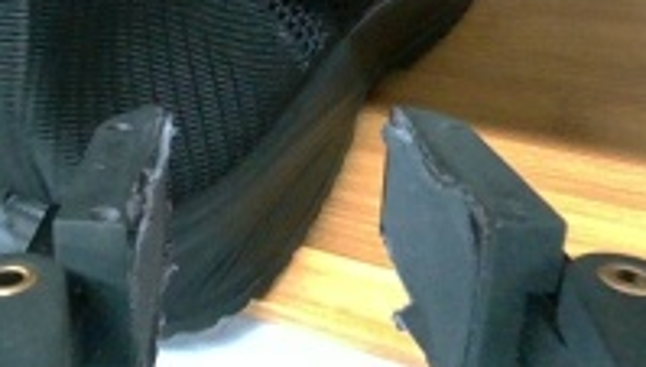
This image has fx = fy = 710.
The image puts the surface at (508, 34) at a depth of 256 mm.
The image puts the surface at (521, 154) at a depth of 219 mm.
The image puts the surface at (150, 128) at a depth of 91 mm.
The image puts the surface at (332, 326) at a depth of 186 mm.
The image puts the surface at (514, 21) at a depth of 260 mm.
The image puts the surface at (602, 339) at a depth of 66 mm.
